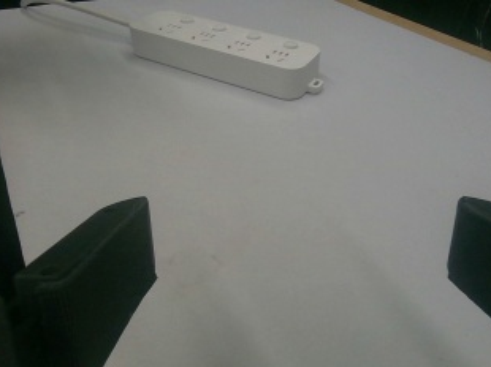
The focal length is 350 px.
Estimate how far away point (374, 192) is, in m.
0.24
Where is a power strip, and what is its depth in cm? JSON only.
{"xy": [263, 62], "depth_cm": 30.8}
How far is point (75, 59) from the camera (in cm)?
35.7
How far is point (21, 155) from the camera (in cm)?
24.1
